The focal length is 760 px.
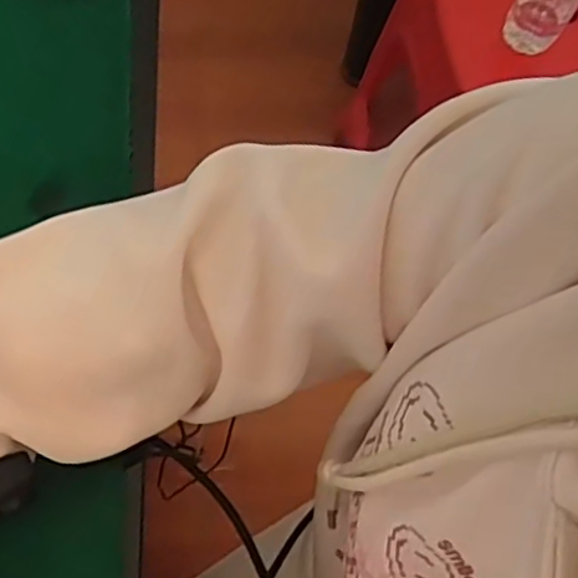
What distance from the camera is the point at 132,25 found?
0.49 meters

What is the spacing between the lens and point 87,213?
0.41 m

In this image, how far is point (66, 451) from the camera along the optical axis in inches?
14.48

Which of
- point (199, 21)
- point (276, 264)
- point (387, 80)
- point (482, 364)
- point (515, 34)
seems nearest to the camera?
point (482, 364)

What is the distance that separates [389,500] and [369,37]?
3.458ft

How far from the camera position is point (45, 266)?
1.215 feet

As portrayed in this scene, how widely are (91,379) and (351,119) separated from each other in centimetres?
94.9

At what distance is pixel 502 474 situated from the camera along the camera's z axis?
0.26m

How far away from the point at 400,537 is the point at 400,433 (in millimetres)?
47

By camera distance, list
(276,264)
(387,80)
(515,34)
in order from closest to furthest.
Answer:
(276,264) < (515,34) < (387,80)

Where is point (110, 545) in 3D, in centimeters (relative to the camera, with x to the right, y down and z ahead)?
(-11.9, 17.0, 49.3)

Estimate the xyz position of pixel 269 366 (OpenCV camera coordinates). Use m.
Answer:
(-0.010, 0.038, 0.370)

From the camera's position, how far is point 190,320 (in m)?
0.38

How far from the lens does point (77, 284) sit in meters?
0.36

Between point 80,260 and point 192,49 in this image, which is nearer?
point 80,260

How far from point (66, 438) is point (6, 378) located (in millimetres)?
42

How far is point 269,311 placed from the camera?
0.34 metres

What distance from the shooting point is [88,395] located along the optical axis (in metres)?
0.37

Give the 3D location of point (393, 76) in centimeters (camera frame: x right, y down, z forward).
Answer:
(14.7, -30.2, 109.5)

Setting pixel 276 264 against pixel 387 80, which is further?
pixel 387 80

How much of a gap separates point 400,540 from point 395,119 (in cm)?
92.4

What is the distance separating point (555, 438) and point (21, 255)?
265 mm
